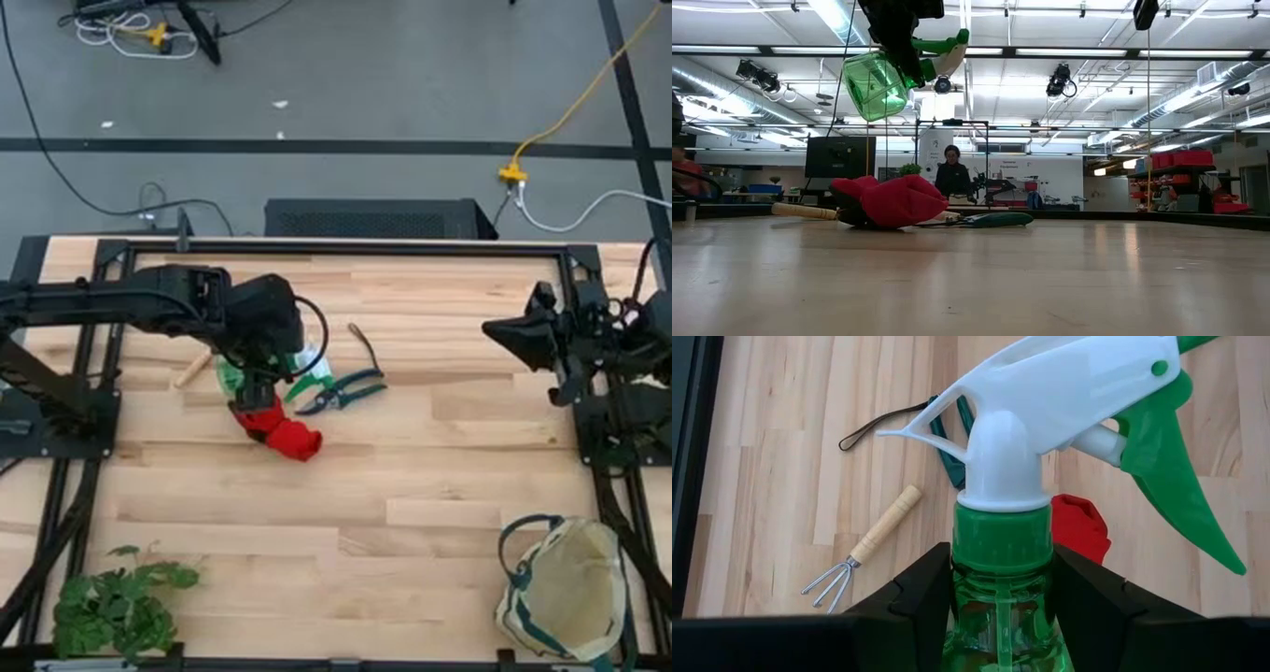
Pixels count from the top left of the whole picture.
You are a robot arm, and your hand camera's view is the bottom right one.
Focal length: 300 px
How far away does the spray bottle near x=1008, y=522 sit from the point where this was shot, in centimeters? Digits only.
8.4
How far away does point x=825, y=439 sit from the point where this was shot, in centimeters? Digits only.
32.8
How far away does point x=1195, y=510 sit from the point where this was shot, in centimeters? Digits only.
8.3
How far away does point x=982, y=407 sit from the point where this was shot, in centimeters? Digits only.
7.8
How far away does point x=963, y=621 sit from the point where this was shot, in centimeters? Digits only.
9.1
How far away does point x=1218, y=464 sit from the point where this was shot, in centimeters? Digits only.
30.6
